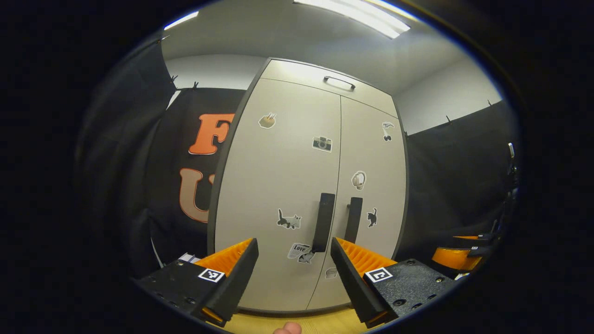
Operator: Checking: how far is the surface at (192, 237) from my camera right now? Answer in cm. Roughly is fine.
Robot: Depth: 55 centimeters.
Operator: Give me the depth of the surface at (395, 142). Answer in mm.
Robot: The camera is 366 millimeters from the surface at (395, 142).
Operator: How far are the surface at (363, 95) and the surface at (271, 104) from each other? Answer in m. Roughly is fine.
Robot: That's roughly 0.30 meters.
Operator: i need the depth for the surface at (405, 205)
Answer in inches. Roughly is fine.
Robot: The surface at (405, 205) sits about 13 inches away.
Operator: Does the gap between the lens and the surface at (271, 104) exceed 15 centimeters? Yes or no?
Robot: yes
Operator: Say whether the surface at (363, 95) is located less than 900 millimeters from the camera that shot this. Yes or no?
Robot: yes
